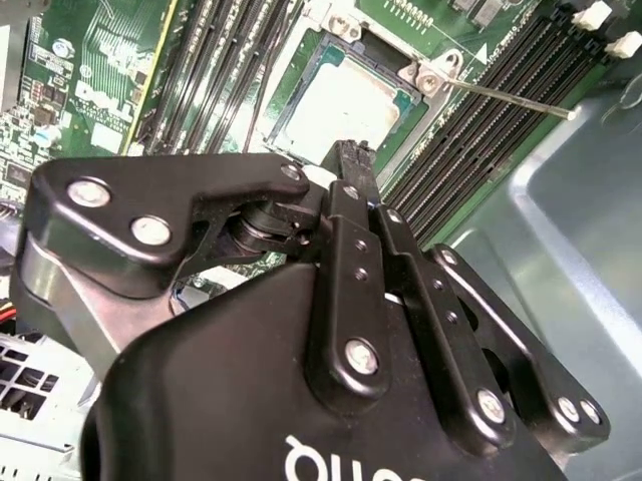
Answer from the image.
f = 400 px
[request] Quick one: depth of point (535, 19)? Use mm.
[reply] 163 mm
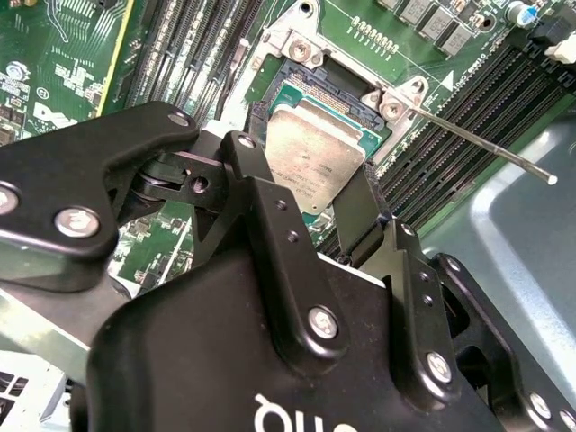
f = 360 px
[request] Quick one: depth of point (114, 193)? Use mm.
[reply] 87 mm
